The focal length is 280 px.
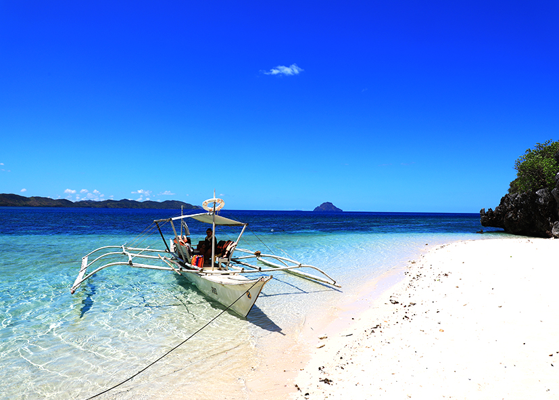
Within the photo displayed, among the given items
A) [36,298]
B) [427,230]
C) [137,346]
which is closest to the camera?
[137,346]

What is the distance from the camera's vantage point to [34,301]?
9016mm

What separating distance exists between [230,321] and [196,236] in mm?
24114

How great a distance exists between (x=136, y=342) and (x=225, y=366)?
98.6 inches

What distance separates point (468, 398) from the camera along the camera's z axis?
3.54 metres

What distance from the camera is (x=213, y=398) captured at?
4.72 m

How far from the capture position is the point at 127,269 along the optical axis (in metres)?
13.9

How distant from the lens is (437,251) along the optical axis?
58.7ft

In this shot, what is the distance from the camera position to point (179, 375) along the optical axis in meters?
5.42

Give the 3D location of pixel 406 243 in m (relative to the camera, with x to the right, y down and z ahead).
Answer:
(10.95, 3.73, 24.48)

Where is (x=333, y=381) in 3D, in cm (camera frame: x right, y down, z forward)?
(88, 294, 461)

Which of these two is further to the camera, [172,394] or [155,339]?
[155,339]

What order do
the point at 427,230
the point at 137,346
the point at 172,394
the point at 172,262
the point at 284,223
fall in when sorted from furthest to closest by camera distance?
the point at 284,223 → the point at 427,230 → the point at 172,262 → the point at 137,346 → the point at 172,394

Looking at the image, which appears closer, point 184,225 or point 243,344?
point 243,344

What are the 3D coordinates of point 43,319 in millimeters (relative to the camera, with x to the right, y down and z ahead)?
(-6431, 3261, 7746)

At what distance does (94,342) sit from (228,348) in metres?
3.16

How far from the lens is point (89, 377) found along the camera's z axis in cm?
537

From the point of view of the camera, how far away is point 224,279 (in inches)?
348

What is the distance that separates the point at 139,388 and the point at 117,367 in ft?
3.25

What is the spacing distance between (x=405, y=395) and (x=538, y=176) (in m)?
37.2

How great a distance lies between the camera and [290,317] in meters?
8.16

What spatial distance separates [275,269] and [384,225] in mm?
48903

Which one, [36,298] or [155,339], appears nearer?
[155,339]
